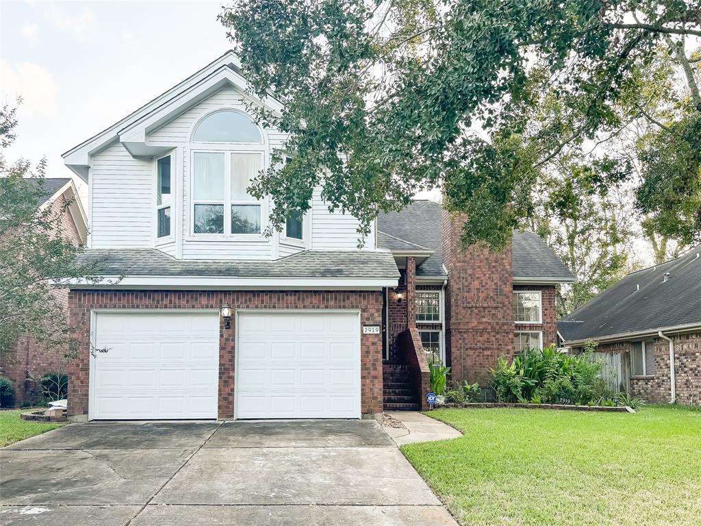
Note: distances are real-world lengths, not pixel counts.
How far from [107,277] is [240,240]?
2609 mm

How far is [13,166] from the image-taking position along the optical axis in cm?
921

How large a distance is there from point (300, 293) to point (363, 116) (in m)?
4.72

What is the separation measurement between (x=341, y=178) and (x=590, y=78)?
3.75 m

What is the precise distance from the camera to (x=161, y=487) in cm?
654

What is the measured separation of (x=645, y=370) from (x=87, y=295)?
668 inches

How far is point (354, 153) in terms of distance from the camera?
8016mm

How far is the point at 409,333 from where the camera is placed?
1534cm

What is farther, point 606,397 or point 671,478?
point 606,397

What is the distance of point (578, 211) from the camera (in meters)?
10.9

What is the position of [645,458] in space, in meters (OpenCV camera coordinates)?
(4.05, 2.69, 8.12)

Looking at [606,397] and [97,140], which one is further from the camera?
[606,397]

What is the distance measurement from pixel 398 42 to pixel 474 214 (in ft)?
9.69

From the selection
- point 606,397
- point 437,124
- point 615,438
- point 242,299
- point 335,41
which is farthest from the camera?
point 606,397

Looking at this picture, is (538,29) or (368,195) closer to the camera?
(538,29)

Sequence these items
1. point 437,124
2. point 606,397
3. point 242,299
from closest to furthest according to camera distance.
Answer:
1. point 437,124
2. point 242,299
3. point 606,397

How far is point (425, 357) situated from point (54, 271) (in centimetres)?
844

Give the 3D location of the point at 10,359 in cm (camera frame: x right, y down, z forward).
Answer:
(-861, 244, 1498)

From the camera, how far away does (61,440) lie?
371 inches

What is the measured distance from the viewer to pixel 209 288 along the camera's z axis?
11625mm

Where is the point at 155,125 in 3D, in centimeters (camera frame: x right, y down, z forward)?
(-395, -277, 1195)

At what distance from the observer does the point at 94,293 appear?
11.5 m

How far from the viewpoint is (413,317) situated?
625 inches
